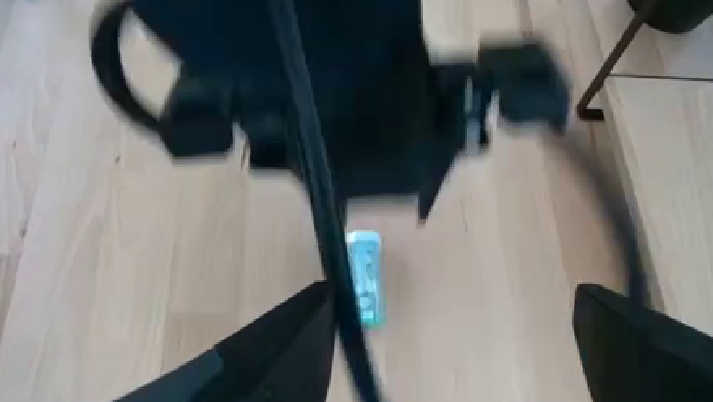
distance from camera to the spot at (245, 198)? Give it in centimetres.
About 39.2 centimetres
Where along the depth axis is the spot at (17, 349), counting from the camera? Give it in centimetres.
About 33.8 centimetres
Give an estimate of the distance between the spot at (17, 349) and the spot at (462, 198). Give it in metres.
About 0.313 metres
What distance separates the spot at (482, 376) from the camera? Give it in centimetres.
About 34.7 centimetres
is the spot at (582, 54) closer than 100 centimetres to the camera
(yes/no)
Yes
